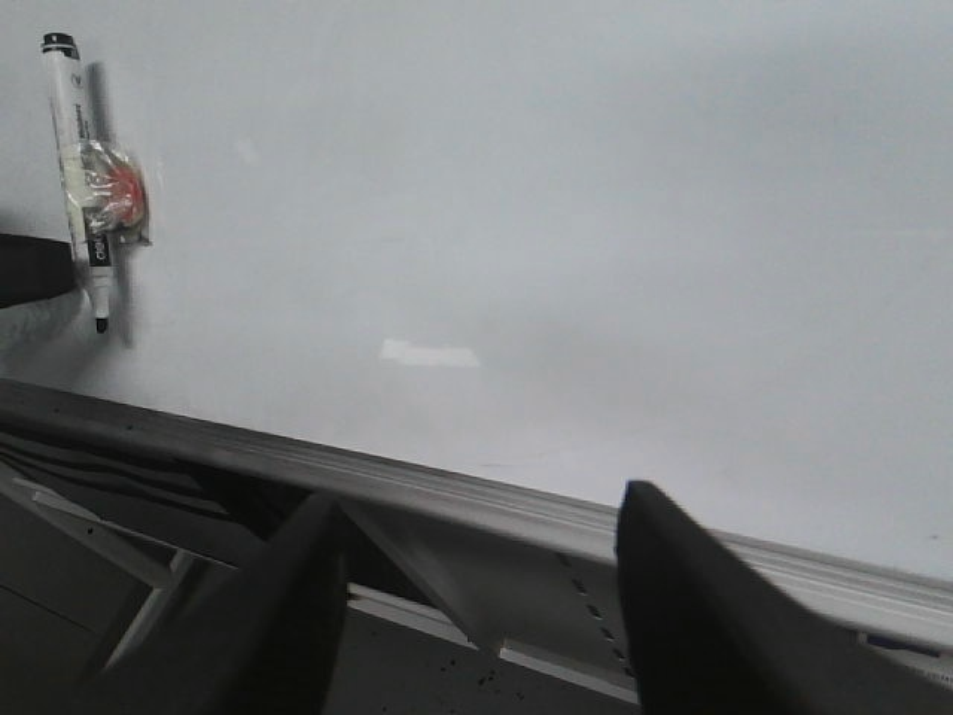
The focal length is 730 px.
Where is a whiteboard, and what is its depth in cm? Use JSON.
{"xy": [574, 249], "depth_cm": 25.5}
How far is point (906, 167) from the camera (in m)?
0.204
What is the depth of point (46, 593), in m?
1.188
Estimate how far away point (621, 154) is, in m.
0.243
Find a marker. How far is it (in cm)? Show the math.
Position in the image: (61, 55)
Endpoints: (58, 33), (104, 330)
Size in pixels = sqrt((104 - 58)**2 + (330 - 33)**2) = 301 px
Physical size ~ 14.5 cm
Depth = focal length * physical size / size in pixels = 730 * 14.5 / 301 = 35.2 cm
